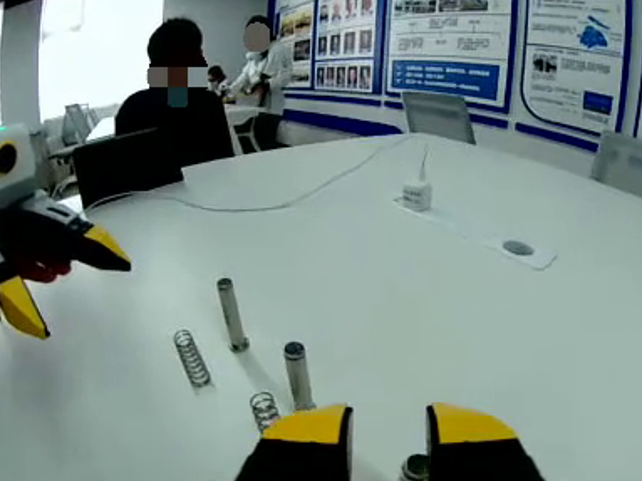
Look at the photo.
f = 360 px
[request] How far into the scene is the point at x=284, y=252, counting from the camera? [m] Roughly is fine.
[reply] about 0.40 m
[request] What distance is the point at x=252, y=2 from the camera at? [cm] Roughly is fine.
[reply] about 415 cm
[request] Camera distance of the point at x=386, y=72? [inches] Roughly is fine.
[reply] about 109 in
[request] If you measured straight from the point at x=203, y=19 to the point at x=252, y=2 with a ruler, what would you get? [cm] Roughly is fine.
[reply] about 75 cm
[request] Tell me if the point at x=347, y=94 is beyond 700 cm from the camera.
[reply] no
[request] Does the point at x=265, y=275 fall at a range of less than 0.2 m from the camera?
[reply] no
